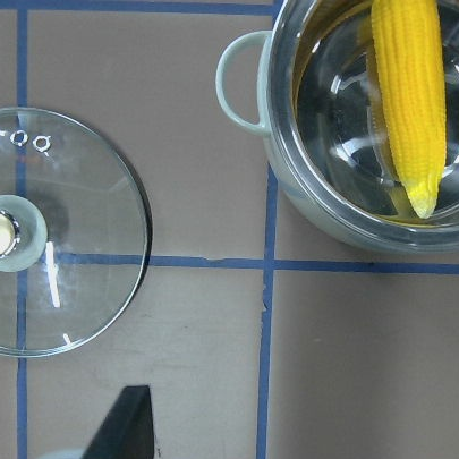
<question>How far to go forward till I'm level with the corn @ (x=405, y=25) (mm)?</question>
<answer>roughly 275 mm</answer>
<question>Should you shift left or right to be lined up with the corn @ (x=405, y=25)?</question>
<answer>right</answer>
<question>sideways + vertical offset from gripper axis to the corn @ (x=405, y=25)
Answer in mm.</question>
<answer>right by 81 mm, up by 168 mm</answer>
